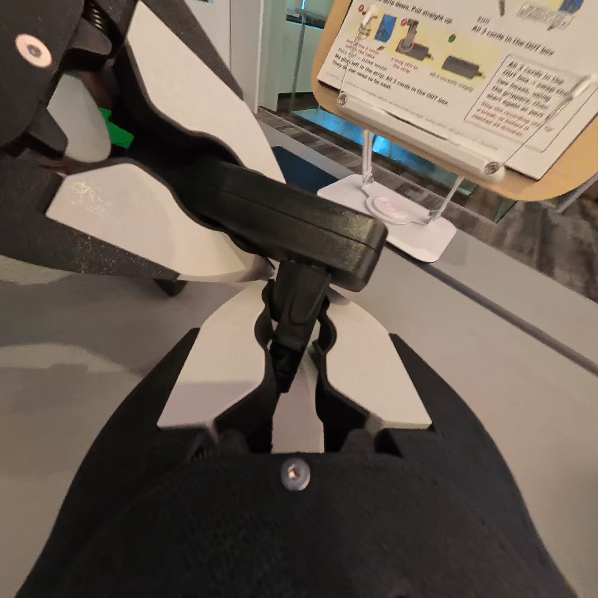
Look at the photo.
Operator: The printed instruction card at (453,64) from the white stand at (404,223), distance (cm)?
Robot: 19.9
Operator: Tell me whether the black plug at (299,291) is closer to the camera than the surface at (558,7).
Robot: yes
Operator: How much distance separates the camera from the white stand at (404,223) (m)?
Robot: 0.423
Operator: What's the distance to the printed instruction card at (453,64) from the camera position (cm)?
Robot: 26.4
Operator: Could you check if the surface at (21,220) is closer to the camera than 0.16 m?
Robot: yes
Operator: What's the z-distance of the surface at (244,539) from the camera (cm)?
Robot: 4.2
